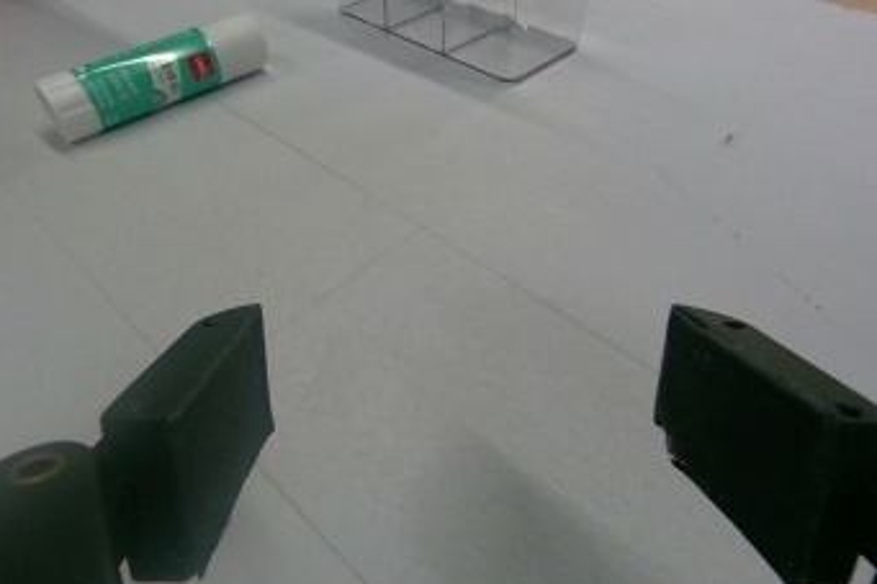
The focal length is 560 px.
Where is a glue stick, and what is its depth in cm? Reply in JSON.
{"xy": [127, 83], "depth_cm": 23.0}
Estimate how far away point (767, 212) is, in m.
0.201
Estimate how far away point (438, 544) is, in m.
0.128
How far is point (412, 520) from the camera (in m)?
0.131
